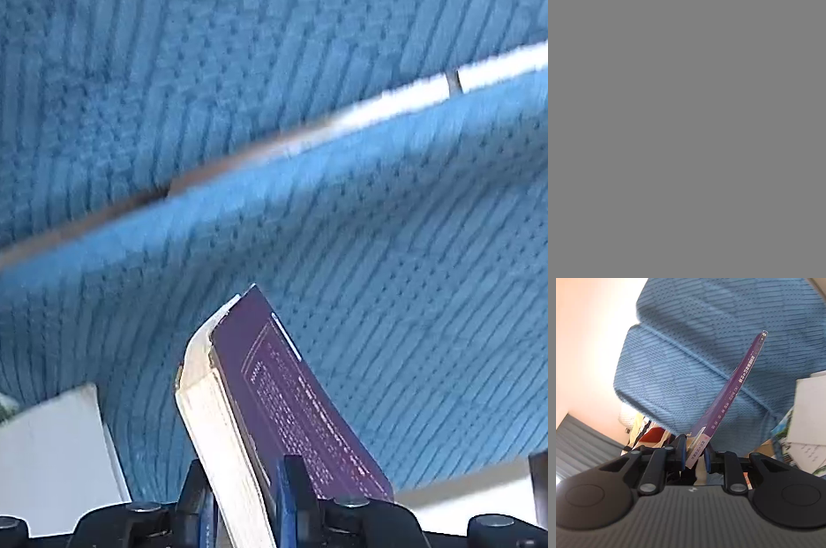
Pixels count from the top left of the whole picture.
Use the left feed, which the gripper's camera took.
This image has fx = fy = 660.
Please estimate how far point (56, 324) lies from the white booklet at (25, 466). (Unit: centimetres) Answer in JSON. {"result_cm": 10.7}
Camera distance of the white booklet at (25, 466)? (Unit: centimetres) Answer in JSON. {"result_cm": 43.6}
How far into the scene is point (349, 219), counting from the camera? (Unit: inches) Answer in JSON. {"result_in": 15.3}
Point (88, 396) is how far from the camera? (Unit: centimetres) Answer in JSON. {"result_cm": 51.4}
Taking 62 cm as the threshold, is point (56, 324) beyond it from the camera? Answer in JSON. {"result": false}
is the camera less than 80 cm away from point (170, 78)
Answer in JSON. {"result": true}
